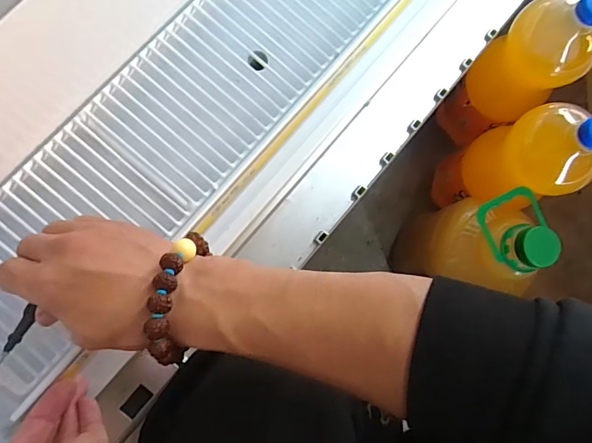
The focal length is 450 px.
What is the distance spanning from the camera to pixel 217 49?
404 mm

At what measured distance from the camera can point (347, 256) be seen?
70.5 centimetres

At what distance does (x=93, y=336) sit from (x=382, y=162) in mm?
330

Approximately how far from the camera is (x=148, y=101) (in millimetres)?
391

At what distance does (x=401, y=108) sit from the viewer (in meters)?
0.50

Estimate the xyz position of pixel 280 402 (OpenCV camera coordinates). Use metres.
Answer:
(-0.012, 0.143, 0.355)

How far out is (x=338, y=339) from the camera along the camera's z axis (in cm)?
24.6

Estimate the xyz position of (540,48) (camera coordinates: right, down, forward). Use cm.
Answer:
(26.0, -18.4, 46.5)

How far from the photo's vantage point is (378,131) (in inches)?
19.52

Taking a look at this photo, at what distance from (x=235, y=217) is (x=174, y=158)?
72 mm

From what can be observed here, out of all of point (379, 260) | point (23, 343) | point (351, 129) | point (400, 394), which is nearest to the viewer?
point (400, 394)

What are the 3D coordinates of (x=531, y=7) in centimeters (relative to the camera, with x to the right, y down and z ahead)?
(25.2, -22.9, 46.7)

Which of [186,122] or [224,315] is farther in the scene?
[186,122]

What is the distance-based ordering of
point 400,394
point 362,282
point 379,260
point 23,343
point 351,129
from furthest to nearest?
point 379,260 > point 351,129 > point 23,343 > point 362,282 > point 400,394

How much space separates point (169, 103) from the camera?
39.3 cm

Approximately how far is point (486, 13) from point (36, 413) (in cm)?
59.0

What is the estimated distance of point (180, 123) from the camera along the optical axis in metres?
0.39

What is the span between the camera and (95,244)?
0.968 feet

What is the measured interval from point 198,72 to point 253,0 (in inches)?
3.38

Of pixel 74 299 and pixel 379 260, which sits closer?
pixel 74 299

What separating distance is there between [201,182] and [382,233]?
398 mm

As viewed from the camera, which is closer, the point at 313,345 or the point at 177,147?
the point at 313,345

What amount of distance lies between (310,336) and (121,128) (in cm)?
25.2
